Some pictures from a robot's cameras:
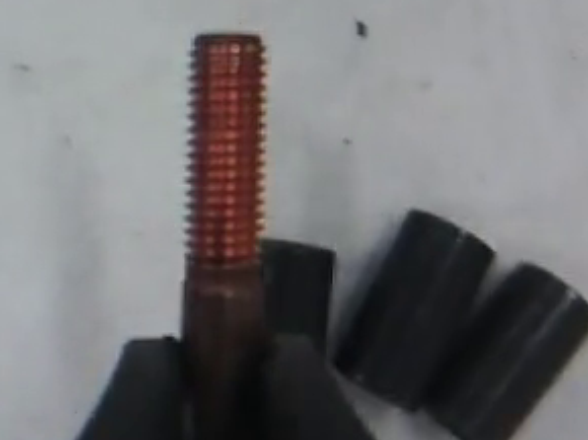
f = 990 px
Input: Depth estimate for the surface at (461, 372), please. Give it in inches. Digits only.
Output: 7.6
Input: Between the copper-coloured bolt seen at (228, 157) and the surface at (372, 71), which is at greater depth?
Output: surface at (372, 71)
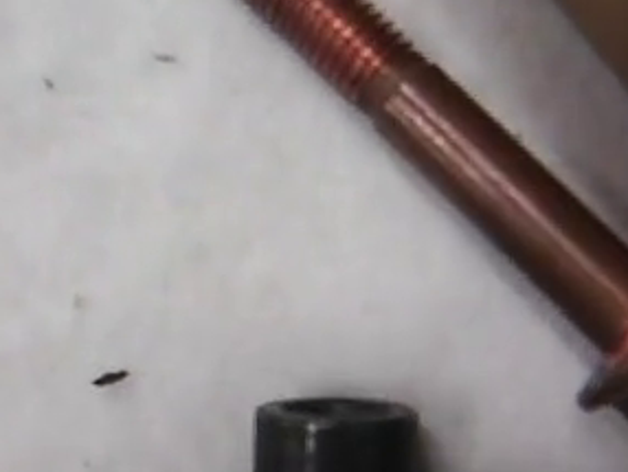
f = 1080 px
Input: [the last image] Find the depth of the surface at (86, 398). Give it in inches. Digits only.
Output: 4.8
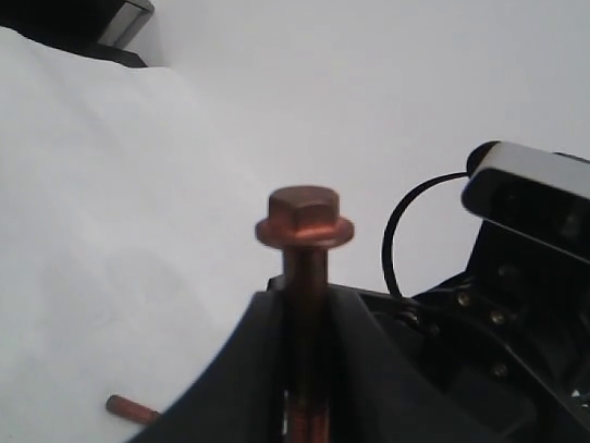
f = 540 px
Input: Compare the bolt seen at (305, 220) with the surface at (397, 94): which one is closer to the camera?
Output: bolt seen at (305, 220)
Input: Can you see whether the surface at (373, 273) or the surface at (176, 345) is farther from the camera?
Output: surface at (373, 273)
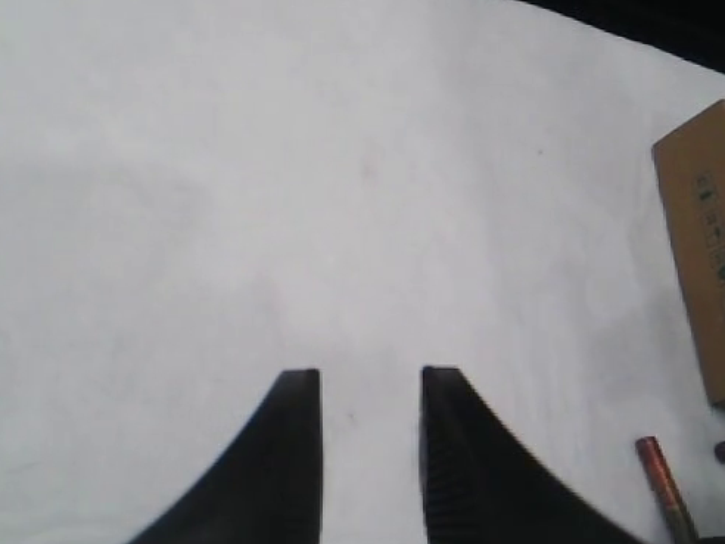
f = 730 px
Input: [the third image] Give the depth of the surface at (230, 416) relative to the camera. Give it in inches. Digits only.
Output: 2.9
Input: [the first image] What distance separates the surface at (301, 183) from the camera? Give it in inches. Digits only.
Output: 7.5
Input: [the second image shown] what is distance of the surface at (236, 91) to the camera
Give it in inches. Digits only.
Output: 4.7
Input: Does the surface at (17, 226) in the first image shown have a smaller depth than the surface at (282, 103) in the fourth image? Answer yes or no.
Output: yes
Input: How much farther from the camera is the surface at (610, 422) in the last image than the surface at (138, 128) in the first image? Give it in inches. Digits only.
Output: 5.8
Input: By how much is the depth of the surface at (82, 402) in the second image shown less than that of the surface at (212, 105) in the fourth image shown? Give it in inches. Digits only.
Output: 7.1
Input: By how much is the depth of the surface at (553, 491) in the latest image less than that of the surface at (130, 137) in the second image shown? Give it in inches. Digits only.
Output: 1.6
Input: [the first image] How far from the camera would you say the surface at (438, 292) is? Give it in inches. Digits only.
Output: 7.5
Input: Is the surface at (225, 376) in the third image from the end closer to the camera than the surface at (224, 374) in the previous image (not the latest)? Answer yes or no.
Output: no
